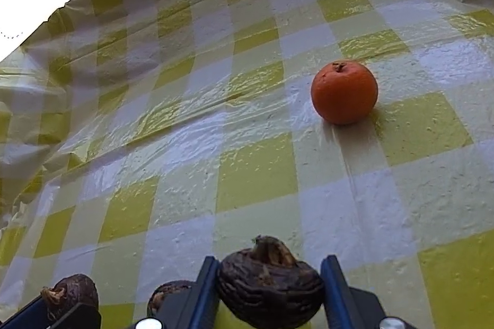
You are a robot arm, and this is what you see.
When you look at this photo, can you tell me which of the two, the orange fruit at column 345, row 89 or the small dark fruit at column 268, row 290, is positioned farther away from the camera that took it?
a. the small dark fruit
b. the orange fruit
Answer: b. the orange fruit
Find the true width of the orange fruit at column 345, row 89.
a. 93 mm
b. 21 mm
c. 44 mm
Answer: c. 44 mm
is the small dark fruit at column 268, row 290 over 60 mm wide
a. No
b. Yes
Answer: a. No
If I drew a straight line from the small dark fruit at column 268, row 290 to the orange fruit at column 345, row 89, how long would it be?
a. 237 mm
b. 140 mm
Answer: b. 140 mm
